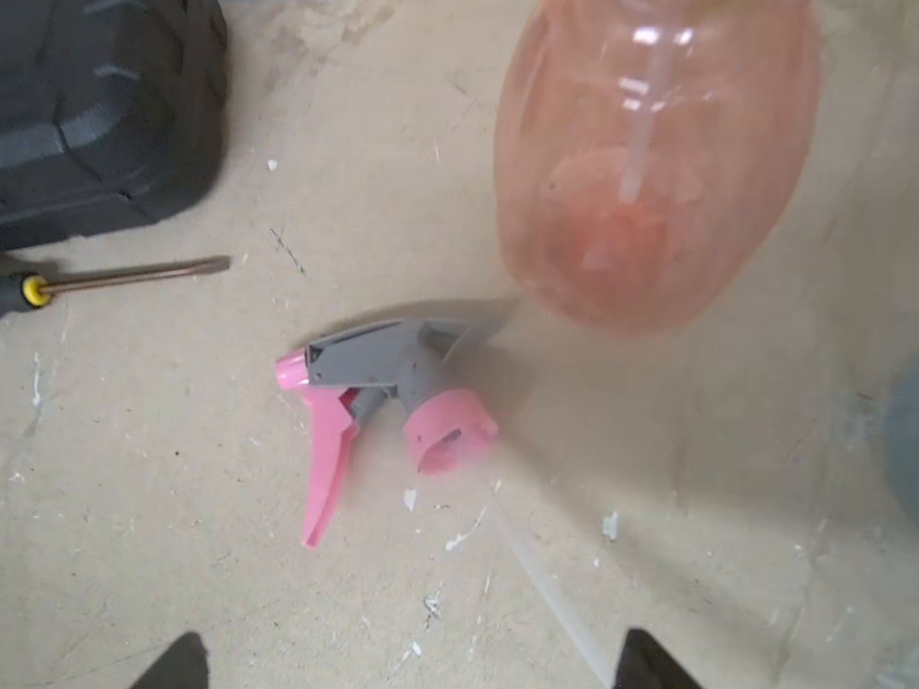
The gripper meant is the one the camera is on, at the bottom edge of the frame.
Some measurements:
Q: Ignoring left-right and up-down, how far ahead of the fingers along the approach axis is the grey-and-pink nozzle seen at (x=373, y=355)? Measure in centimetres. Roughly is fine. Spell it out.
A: Twelve centimetres.
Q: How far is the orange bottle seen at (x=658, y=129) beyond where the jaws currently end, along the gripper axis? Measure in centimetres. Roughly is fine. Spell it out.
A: Six centimetres.
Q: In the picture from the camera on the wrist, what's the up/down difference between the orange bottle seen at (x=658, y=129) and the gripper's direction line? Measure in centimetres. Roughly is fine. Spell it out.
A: Up by eight centimetres.
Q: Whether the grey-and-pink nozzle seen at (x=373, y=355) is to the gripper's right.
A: No.
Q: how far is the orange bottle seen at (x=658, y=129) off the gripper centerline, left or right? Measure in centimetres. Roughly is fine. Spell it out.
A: Right by five centimetres.
